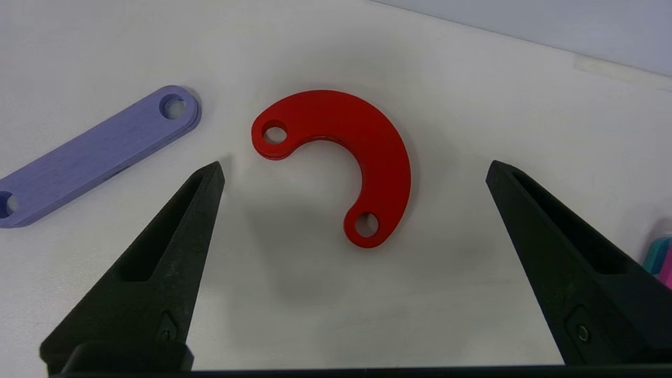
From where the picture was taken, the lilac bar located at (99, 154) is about 13 cm away.
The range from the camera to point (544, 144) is 15 cm.
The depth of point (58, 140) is 14 cm.
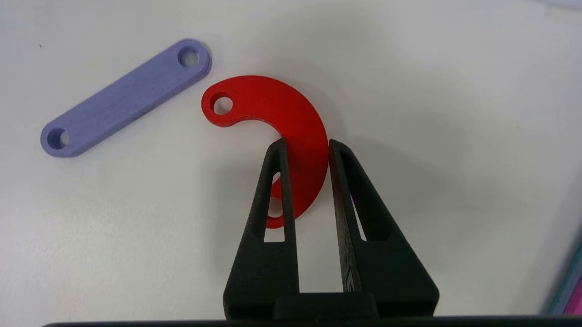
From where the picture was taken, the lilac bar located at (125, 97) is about 14 cm away.
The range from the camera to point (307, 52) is 15 cm.
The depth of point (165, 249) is 14 cm.
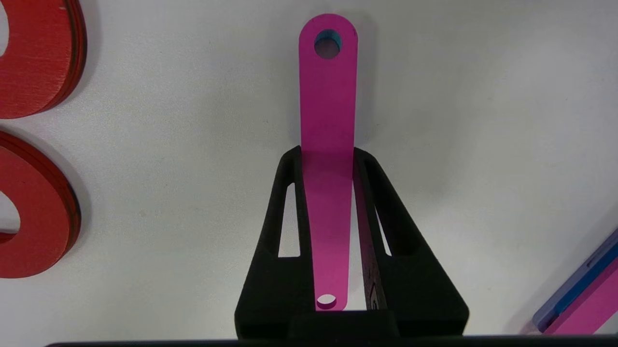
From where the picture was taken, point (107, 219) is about 14 cm away.
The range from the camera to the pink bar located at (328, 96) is 10 cm.
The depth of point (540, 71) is 12 cm.
